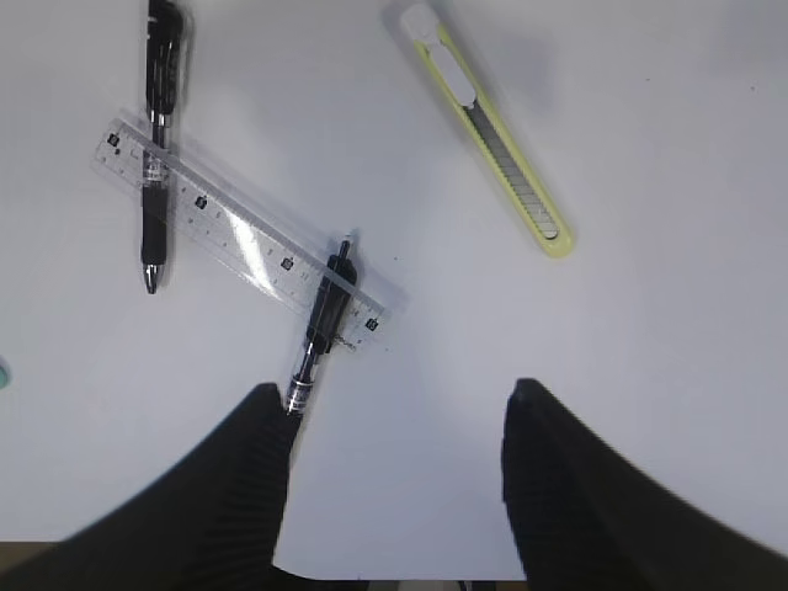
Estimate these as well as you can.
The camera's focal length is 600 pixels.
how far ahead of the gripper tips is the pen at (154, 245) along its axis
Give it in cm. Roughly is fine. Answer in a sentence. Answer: Ignoring sideways offset, the pen at (154, 245) is ahead of the fingertips along the tool axis by 18 cm.
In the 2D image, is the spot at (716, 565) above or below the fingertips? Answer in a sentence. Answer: In the 2D image, the spot at (716, 565) is below the fingertips.
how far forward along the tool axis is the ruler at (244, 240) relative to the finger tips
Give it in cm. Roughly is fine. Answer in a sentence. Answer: Projected onto the approach axis, the distance from the fingertips to the ruler at (244, 240) comes to 17 cm.
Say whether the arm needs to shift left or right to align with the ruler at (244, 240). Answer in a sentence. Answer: Relative to the gripper, the ruler at (244, 240) is on the left.
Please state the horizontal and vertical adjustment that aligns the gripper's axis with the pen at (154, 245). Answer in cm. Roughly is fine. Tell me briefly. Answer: Go 11 cm left and 4 cm down.
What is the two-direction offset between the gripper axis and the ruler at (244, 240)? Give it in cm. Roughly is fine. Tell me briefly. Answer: It's 7 cm left and 3 cm down.
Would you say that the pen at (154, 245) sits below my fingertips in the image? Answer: No.
